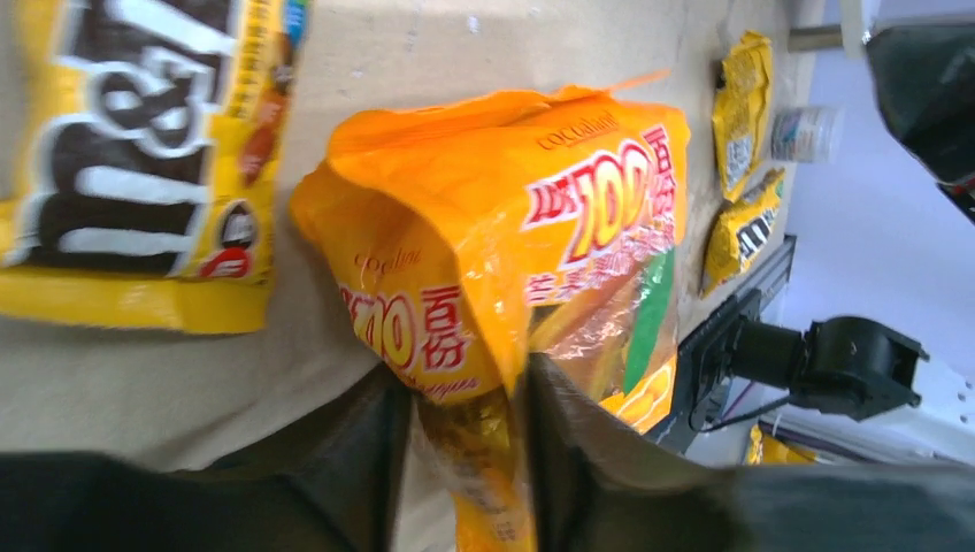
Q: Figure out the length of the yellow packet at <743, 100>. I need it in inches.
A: 4.8 inches.
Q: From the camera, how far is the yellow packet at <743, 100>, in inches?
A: 14.3 inches.
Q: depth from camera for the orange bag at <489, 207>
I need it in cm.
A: 9.8 centimeters.
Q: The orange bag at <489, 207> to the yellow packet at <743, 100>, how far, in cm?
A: 34.4 centimeters.
